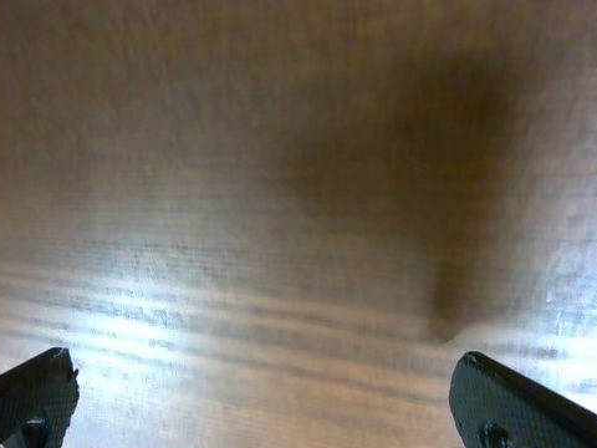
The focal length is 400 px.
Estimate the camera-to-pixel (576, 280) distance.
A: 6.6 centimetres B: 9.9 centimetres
B
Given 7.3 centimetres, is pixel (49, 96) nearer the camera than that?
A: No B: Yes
A
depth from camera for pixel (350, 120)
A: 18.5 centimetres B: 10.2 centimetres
B
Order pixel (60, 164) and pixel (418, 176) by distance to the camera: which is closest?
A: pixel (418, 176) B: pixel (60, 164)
A
